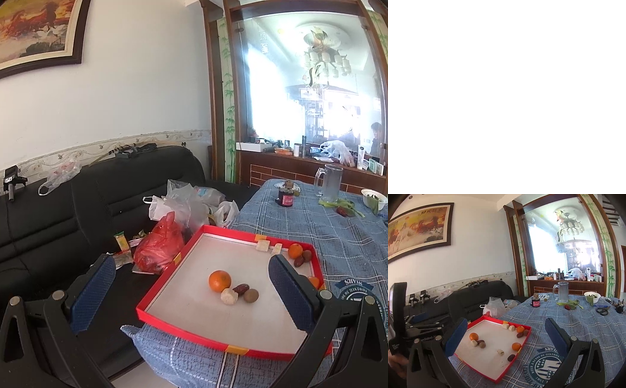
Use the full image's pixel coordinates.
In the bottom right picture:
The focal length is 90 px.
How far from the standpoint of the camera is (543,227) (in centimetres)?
113.2

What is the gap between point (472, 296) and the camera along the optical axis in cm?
116.6

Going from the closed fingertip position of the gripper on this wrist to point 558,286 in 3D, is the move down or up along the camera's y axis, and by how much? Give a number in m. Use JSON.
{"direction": "up", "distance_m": 0.080}

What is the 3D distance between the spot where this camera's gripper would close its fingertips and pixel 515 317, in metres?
0.382

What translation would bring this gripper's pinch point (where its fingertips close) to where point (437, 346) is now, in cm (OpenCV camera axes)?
(-5.7, 0.7, -8.0)

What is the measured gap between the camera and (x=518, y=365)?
20.0 cm

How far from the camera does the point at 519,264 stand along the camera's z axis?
1671 millimetres

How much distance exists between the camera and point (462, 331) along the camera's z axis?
8.7 cm

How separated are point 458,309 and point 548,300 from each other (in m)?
0.989

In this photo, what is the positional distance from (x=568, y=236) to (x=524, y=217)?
3.082ft

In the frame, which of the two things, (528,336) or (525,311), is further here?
(525,311)

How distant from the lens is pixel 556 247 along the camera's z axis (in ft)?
3.592

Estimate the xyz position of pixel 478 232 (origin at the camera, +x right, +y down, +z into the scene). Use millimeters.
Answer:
(-482, -1071, 1342)

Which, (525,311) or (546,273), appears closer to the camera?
(525,311)

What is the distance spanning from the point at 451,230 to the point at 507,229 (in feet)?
4.105

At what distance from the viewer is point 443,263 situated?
42.26 inches

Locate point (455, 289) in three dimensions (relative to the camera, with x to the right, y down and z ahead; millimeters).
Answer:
(-754, -42, 1209)

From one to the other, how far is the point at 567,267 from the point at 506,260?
3.866 ft

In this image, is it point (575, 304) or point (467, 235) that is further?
point (467, 235)

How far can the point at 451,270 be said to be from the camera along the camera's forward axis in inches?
45.93

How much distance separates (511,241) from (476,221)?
2.642 feet

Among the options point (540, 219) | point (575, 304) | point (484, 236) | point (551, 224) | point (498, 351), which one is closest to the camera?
point (498, 351)

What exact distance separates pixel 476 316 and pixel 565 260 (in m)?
1.435

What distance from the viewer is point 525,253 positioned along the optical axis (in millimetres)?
1443

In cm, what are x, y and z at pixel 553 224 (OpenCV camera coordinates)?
(72.6, -102.8, 96.3)

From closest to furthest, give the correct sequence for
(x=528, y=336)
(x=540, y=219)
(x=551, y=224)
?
(x=528, y=336) → (x=551, y=224) → (x=540, y=219)

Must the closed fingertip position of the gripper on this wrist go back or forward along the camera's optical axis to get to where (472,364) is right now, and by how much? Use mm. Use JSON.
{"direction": "forward", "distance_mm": 70}
